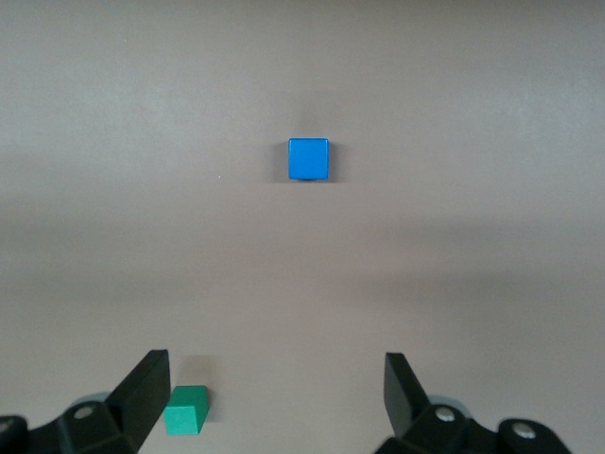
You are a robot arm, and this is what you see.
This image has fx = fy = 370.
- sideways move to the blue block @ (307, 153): 17 millimetres right.
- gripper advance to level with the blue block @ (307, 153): 307 millimetres.
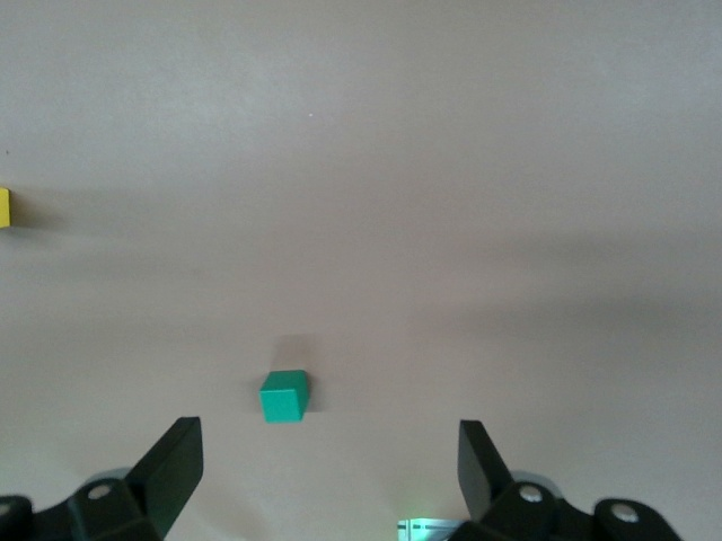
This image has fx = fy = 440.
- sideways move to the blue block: 86 millimetres left.
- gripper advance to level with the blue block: 379 millimetres.
